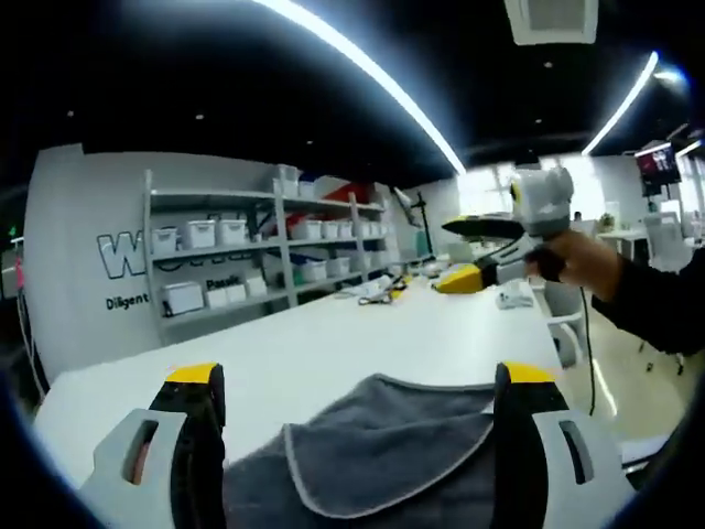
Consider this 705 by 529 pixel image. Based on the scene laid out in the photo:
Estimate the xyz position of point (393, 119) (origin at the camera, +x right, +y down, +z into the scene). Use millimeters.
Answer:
(539, -2134, 2968)

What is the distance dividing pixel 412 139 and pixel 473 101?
1338 millimetres

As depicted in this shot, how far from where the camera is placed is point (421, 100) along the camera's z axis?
2.571 m

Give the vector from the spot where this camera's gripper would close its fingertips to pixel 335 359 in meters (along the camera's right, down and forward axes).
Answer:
(-0.051, 0.183, 0.416)

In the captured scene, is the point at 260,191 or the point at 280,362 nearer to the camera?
the point at 280,362

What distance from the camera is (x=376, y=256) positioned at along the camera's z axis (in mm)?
4457

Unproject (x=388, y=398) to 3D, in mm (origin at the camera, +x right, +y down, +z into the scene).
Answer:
(50, 214, 330)

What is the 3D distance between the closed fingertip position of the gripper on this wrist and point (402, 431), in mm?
187

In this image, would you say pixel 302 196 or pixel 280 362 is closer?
pixel 280 362

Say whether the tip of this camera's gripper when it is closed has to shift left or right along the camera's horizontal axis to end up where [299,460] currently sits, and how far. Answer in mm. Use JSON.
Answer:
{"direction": "left", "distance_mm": 65}

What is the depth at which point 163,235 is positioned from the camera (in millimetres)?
1547

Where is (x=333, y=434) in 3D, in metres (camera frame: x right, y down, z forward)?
(-0.031, 0.219, 0.243)

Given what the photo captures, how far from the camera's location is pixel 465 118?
303.3 cm

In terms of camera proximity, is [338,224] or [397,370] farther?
[338,224]

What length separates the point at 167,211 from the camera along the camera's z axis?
1862mm

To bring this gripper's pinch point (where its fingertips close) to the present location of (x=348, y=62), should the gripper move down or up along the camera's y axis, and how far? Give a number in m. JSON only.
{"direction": "up", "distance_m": 2.128}

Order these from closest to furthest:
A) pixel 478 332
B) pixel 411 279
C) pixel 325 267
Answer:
pixel 478 332 → pixel 411 279 → pixel 325 267

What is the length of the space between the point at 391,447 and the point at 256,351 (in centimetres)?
56.9

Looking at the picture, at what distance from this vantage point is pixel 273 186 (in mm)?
2458

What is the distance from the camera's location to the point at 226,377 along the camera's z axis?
1.530 feet

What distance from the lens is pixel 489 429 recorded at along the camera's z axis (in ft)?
0.598

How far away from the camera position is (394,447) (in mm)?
205

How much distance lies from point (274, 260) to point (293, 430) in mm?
3050

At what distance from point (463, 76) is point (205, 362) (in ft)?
11.377

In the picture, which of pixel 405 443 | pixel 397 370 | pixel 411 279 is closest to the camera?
pixel 405 443

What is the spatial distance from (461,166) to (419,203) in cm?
343.6

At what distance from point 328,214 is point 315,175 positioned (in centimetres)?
78.5
